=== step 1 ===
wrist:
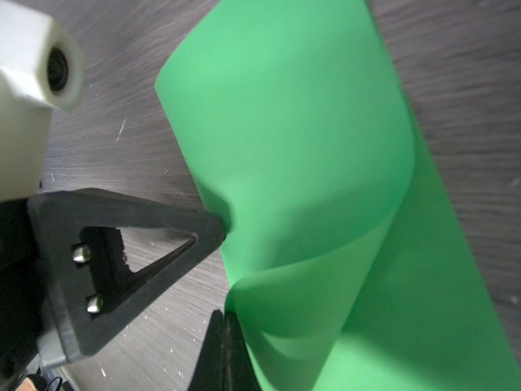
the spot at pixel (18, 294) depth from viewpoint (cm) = 6.6
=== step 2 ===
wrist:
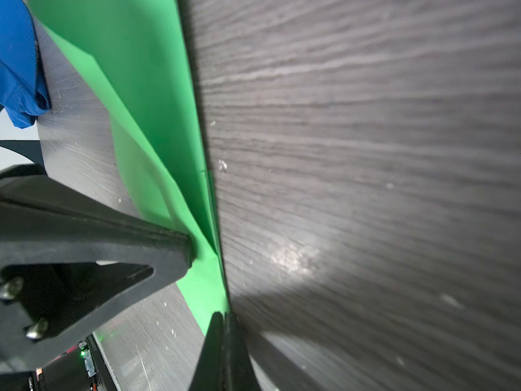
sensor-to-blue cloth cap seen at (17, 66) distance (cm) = 23.9
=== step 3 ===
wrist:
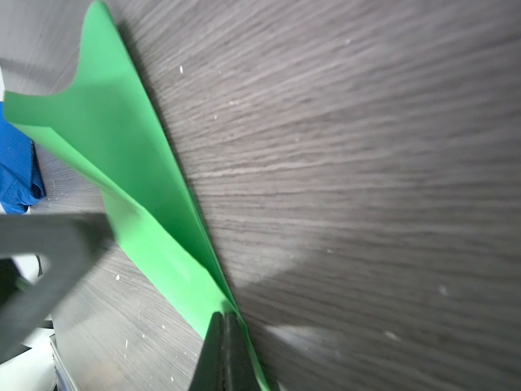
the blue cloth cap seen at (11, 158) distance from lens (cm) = 26.1
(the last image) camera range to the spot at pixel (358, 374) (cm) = 6.8
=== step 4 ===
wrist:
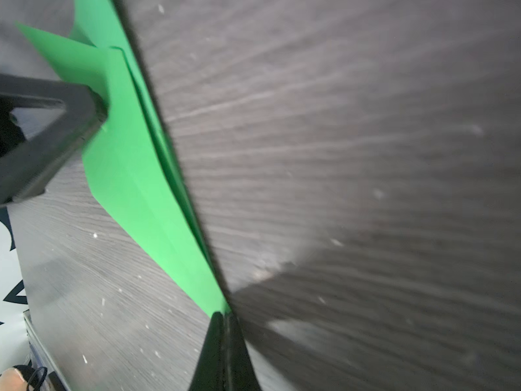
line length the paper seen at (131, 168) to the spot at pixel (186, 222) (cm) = 4.6
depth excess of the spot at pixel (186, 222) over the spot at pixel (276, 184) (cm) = 2.2
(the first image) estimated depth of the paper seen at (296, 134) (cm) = 8.8
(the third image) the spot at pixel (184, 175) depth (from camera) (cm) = 9.6
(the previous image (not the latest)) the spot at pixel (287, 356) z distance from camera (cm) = 8.1
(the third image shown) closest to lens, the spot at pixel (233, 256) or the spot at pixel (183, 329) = spot at pixel (233, 256)
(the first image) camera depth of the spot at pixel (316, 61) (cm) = 8.2
